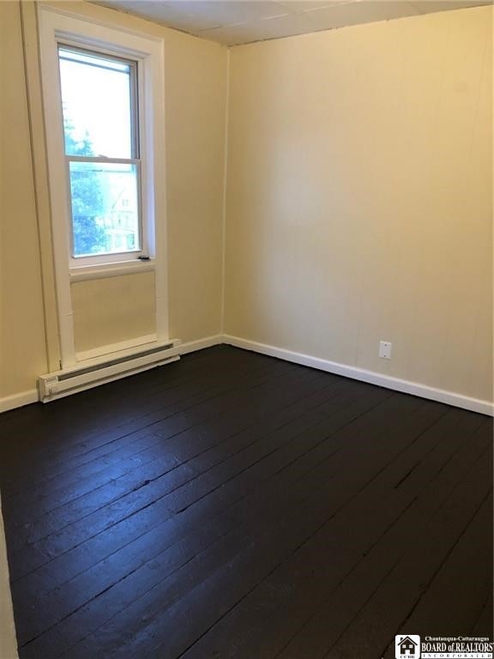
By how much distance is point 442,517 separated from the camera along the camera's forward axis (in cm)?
220

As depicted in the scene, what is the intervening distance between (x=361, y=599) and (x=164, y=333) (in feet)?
8.45

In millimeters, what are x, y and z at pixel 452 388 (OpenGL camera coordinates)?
(1324, -379, -3295)

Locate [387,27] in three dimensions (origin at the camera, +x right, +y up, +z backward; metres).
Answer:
(0.85, 1.84, -3.11)

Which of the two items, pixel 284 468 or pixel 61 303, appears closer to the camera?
pixel 284 468

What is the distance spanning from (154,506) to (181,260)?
2183mm

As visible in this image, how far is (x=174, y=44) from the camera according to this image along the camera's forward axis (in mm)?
3504

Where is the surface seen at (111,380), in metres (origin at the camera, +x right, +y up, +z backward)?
(-0.94, -0.35, -3.53)

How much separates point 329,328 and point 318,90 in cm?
166

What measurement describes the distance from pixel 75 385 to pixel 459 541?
7.72 feet

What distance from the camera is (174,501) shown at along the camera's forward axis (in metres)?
2.26

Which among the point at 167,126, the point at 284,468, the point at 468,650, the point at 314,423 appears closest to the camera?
the point at 468,650

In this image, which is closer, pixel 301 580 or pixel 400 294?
pixel 301 580

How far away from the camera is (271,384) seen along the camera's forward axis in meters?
3.58

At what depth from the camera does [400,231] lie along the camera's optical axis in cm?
332

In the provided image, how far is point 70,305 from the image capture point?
3273 millimetres

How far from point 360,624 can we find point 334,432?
1.30m

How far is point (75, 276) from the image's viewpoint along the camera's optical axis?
327 centimetres

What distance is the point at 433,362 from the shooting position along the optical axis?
3.35 meters

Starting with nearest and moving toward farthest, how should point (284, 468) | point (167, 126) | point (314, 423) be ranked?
point (284, 468) → point (314, 423) → point (167, 126)

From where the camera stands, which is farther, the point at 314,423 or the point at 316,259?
the point at 316,259

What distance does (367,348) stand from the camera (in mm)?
3637

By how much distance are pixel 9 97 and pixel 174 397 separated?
1.96 metres
